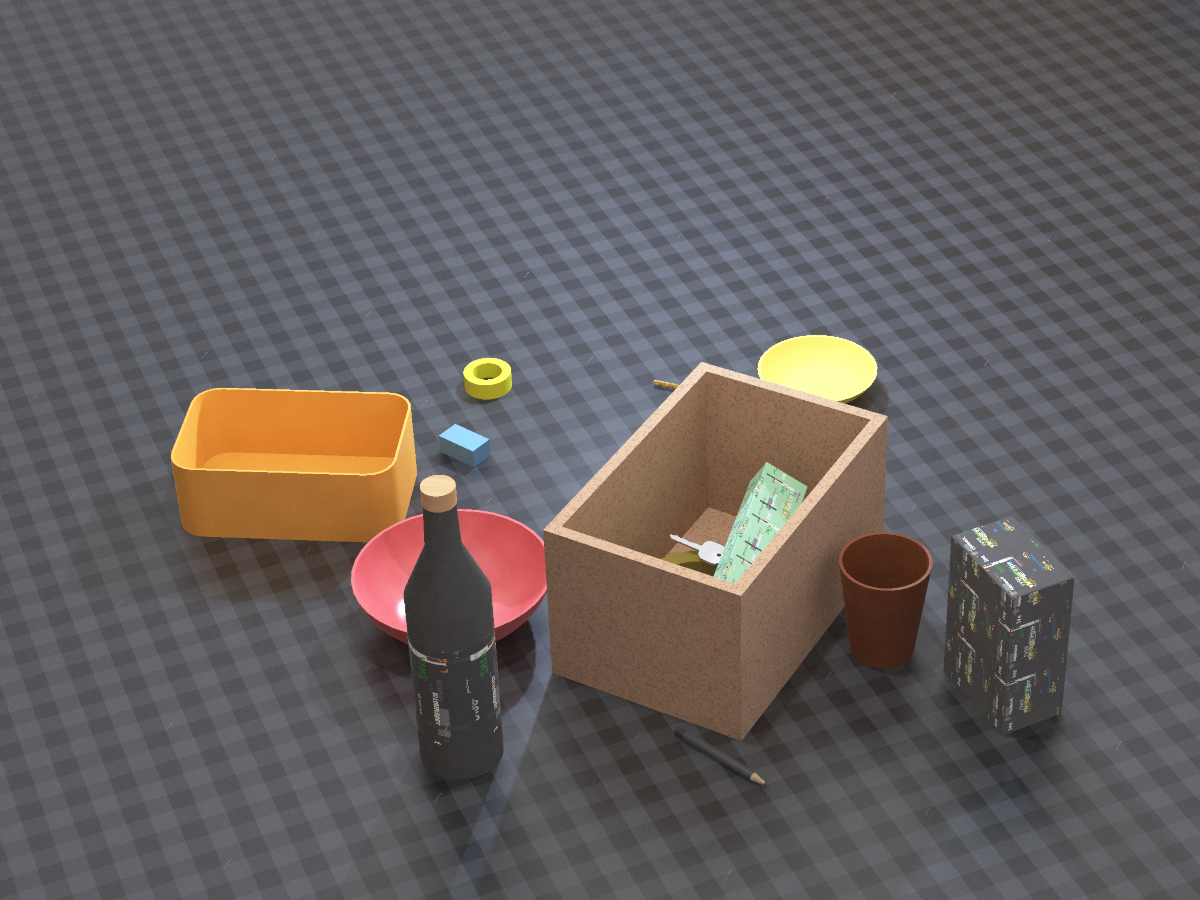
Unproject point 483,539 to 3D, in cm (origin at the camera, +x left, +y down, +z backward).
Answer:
(11.4, 8.8, -251.9)

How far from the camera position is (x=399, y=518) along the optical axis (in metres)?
2.576

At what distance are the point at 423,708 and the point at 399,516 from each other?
359 millimetres

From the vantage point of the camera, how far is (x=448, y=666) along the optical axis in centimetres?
221.2

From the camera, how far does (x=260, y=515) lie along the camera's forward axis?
8.419ft

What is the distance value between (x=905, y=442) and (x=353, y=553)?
0.587 meters

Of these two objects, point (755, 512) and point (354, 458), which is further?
point (354, 458)

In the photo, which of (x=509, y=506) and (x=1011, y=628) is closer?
(x=1011, y=628)

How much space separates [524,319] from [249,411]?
0.374m

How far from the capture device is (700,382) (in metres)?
2.490

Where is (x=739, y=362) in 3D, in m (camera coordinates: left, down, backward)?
(-0.153, -0.096, -2.806)

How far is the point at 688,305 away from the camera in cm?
290.2

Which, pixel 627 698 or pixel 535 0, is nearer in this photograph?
pixel 627 698

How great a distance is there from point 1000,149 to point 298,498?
1.085 meters

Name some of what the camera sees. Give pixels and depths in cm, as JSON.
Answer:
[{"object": "bottle", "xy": [452, 646], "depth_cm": 219.9}]

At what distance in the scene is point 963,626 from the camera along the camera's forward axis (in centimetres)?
232.0

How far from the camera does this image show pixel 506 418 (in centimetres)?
273.7

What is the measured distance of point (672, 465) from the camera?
248.6 centimetres
